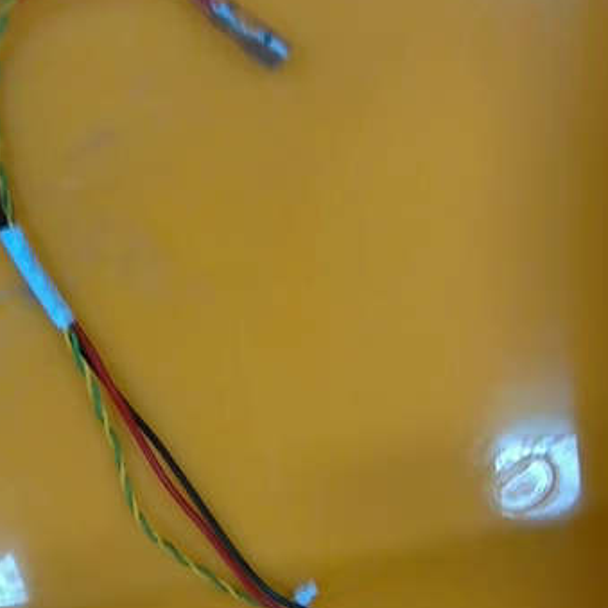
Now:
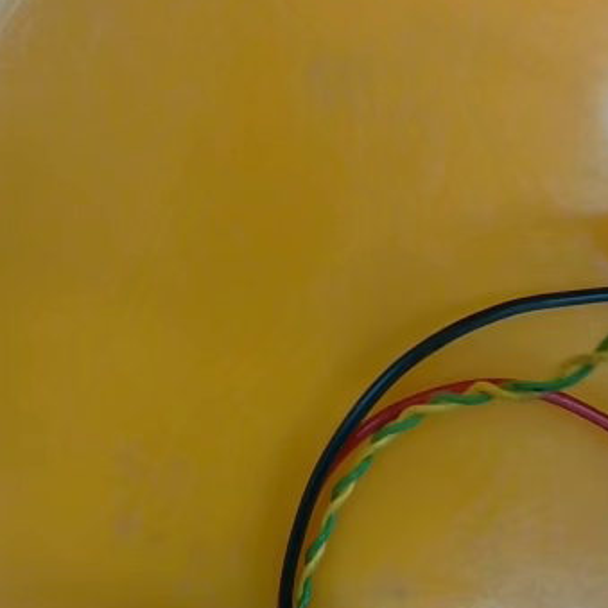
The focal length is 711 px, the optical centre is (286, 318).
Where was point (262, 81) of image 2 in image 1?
out of view
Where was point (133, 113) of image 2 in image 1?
out of view
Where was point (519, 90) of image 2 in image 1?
out of view
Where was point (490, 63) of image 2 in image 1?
out of view
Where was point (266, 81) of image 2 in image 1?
out of view
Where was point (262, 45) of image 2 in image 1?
out of view
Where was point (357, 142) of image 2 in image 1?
out of view
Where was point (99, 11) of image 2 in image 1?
out of view
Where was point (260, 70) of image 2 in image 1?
out of view
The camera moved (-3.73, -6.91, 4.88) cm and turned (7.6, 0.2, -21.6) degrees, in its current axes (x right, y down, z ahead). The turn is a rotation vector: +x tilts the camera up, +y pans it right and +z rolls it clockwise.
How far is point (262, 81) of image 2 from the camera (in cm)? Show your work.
Same point in image 1: out of view, so can't triangulate
Depth ≈ 8.7 cm
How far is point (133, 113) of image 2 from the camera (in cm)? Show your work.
Same point in image 1: out of view, so can't triangulate
Depth ≈ 8.7 cm
